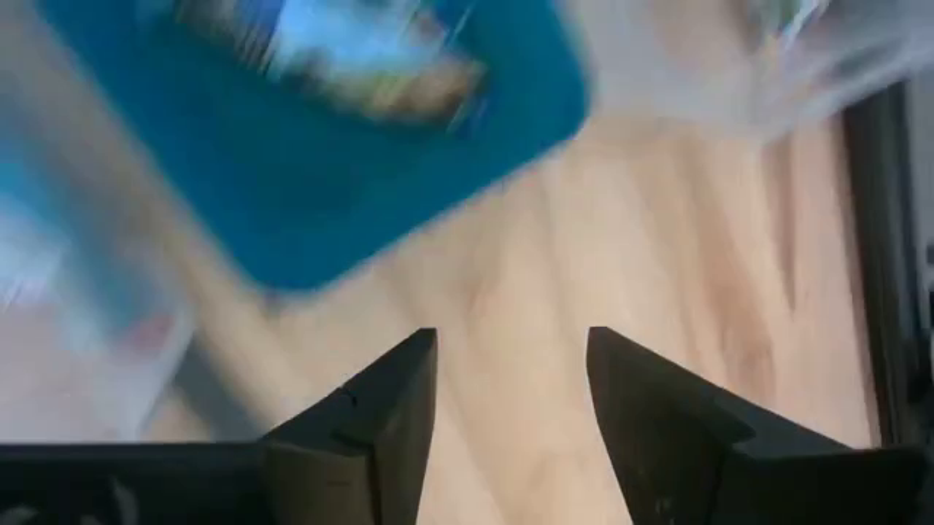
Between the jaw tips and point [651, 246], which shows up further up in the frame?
Point [651, 246].
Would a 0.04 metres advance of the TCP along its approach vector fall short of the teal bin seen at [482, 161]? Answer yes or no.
Yes.
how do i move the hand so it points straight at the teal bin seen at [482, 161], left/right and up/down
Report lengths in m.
Left: 0.006 metres, up: 0.030 metres.
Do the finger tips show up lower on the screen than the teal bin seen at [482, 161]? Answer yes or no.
Yes.
